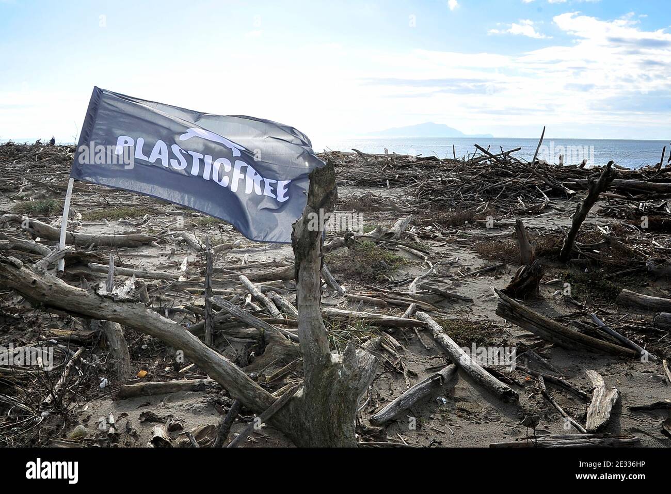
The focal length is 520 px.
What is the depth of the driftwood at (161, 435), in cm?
419.5
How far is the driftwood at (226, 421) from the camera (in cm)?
419.1
